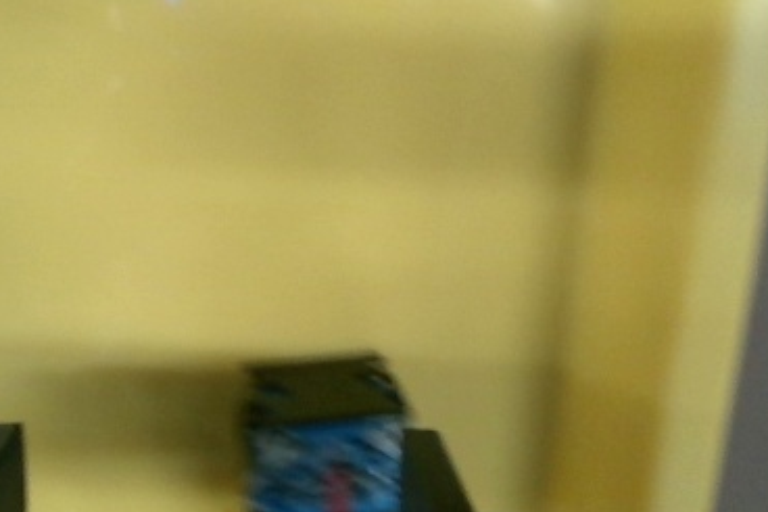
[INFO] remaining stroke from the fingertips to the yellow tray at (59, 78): 13 mm
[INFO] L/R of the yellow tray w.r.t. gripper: left
